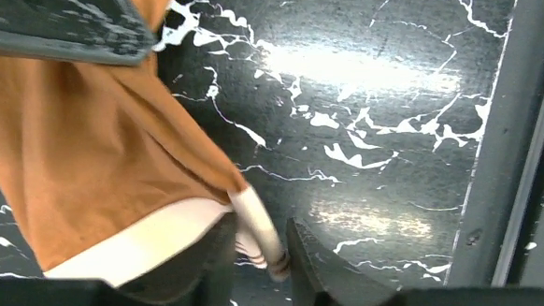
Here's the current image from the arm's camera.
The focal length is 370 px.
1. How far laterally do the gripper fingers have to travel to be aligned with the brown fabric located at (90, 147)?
8.3 centimetres to the left
